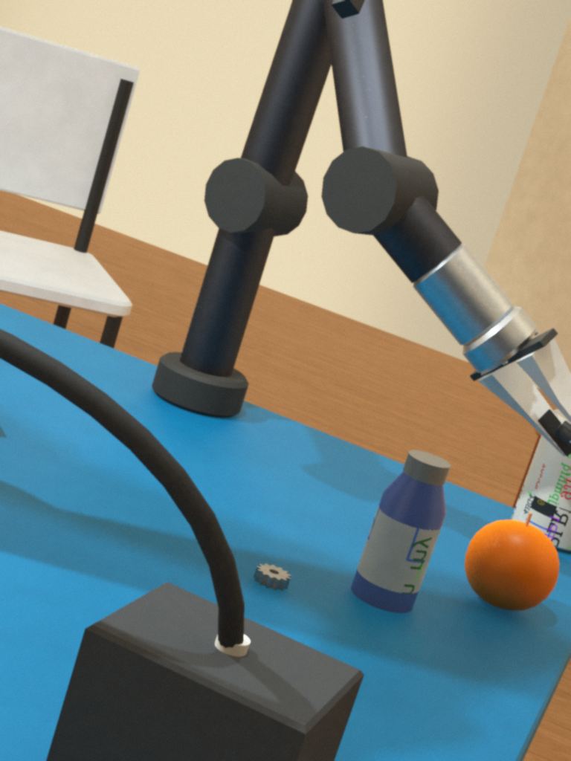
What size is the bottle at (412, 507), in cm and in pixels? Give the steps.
Physical size ≈ 11.0 cm
Opposite edges: (377, 607), (431, 454)
Size in the image = sqrt((431 - 377)^2 + (607 - 454)^2) = 162 px
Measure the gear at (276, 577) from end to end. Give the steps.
Physical size ≈ 2.4 cm
Opposite edges: (255, 571), (289, 582)
Size in the image = sqrt((289 - 255)^2 + (582 - 571)^2) = 36 px
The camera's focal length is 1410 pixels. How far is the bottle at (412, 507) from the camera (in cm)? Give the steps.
Distance from the camera = focal length * physical size / size in the image = 1410 * 11.0 / 162 = 95.7 cm
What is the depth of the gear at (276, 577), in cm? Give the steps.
Distance from the camera = focal length * physical size / size in the image = 1410 * 2.4 / 36 = 94.0 cm
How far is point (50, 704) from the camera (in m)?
0.699
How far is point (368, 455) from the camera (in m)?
1.325
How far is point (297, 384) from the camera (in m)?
4.384
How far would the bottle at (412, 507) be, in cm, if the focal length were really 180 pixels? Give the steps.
Distance from the camera = focal length * physical size / size in the image = 180 * 11.0 / 162 = 12.2 cm
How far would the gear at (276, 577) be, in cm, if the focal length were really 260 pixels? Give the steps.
Distance from the camera = focal length * physical size / size in the image = 260 * 2.4 / 36 = 17.3 cm
